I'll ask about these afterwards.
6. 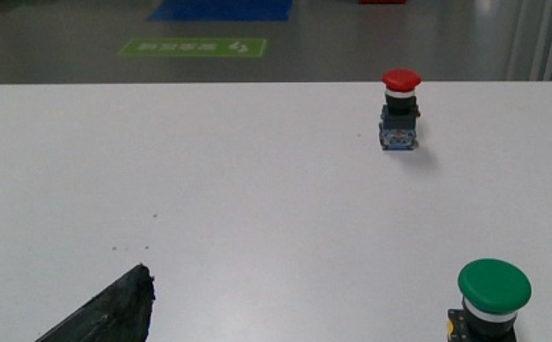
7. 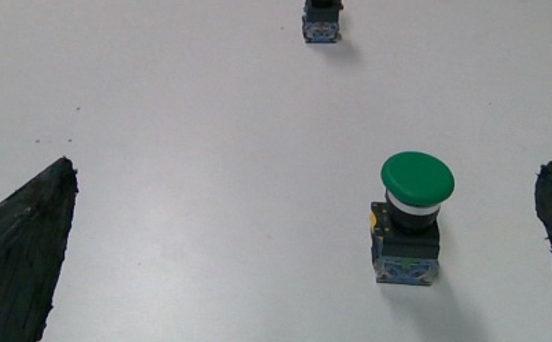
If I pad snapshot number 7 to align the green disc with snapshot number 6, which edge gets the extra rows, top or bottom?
Top
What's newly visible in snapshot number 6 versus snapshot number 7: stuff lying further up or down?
Up
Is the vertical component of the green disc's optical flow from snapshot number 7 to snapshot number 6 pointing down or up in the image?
Down
